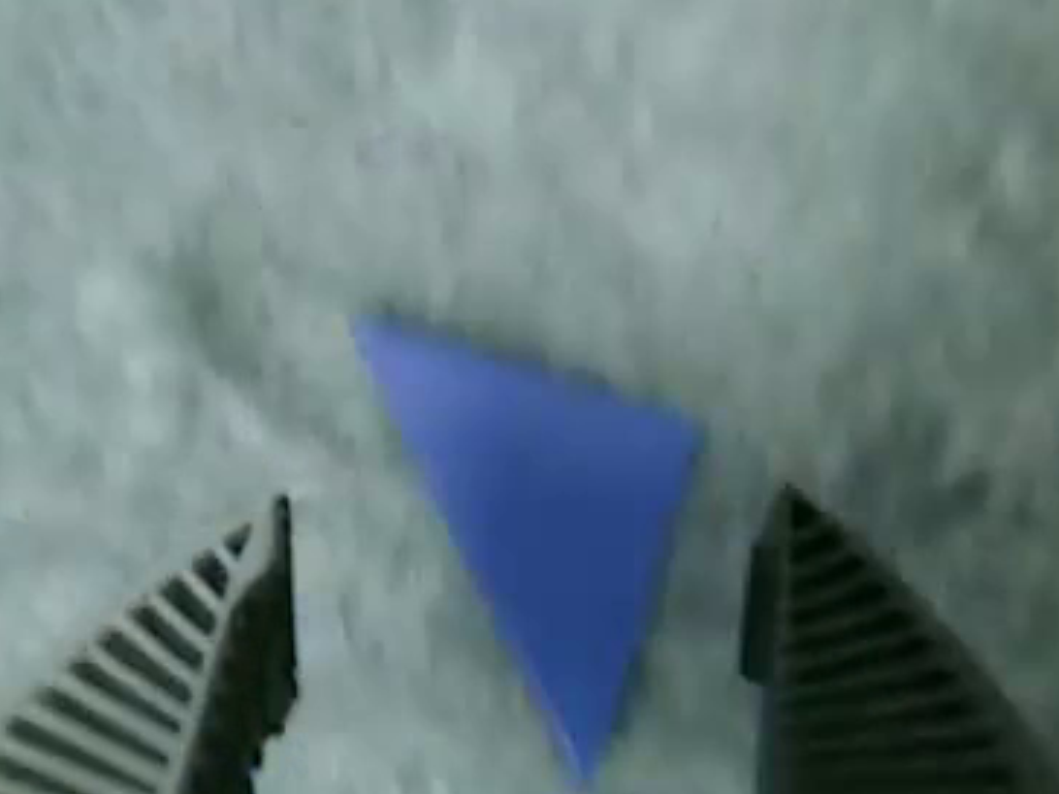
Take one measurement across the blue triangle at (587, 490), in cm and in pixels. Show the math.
Real size: about 3.5 cm
Edges: (464, 553), (697, 434)
Size in pixels = sqrt((697 - 464)^2 + (553 - 434)^2) = 262 px
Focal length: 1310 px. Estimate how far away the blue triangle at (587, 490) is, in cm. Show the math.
Depth = focal length * real size / size in pixels = 1310 * 3.5 / 262 = 17.5 cm
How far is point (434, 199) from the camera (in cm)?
18.8
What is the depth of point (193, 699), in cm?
9.4
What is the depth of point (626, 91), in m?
0.189
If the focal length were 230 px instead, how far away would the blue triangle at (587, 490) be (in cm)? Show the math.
Depth = focal length * real size / size in pixels = 230 * 3.5 / 262 = 3.1 cm
